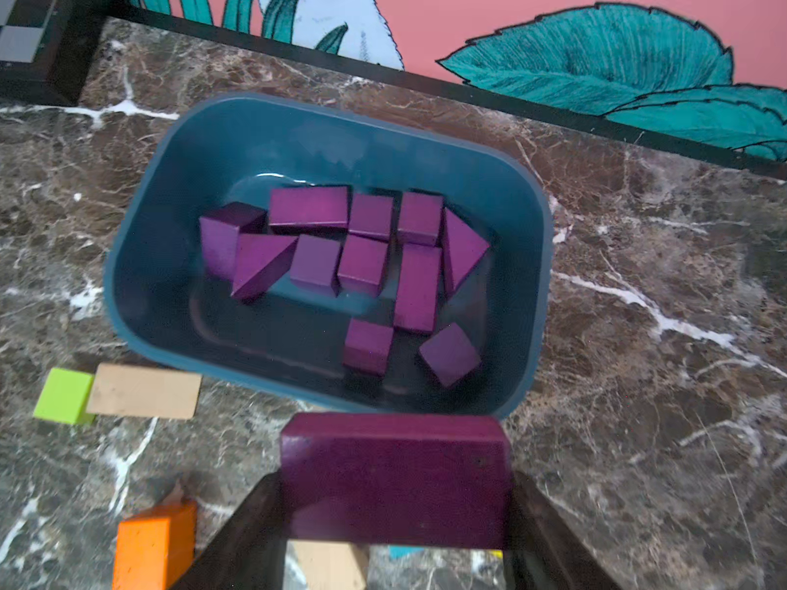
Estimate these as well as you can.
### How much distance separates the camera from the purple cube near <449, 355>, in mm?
I'd estimate 208 millimetres.

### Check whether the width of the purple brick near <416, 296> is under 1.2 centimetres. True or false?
false

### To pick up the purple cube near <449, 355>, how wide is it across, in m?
Close to 0.029 metres.

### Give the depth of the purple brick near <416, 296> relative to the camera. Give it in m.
Somewhere near 0.232 metres.

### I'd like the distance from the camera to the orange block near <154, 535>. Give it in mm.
It's roughly 187 millimetres from the lens.

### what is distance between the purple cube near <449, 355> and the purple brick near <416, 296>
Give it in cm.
I get 4.7 centimetres.

